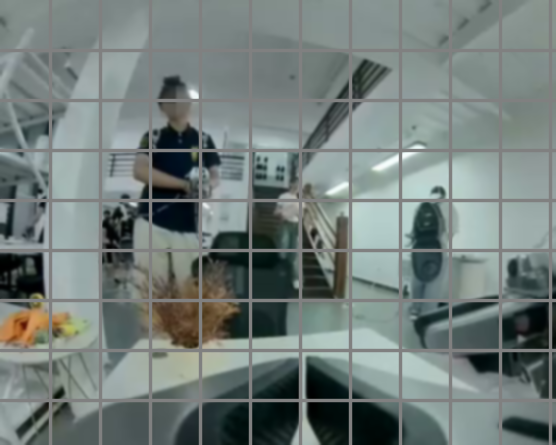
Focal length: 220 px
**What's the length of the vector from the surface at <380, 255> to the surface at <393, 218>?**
73 cm

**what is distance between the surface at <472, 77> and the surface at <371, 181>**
293 cm

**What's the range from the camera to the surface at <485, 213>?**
191 cm

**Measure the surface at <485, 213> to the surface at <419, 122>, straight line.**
141 cm

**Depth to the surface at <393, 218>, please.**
354 cm

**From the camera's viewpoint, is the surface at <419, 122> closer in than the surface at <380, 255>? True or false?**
true

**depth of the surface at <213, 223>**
579 cm

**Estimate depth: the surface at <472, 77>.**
141 cm

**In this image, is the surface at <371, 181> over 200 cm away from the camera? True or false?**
true

